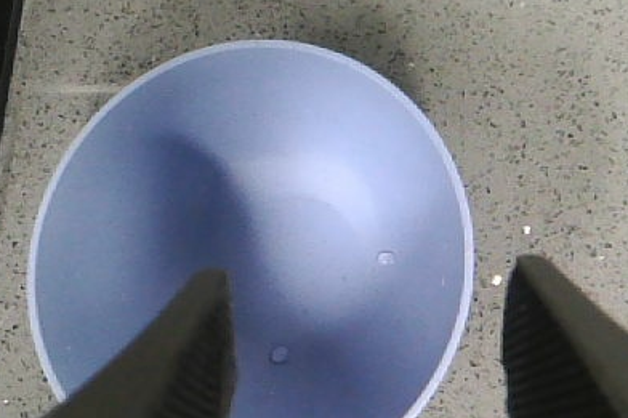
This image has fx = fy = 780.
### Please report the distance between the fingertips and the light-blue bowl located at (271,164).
8.1 inches

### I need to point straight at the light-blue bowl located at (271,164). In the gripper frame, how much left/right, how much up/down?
1.5 inches left, 2.4 inches down

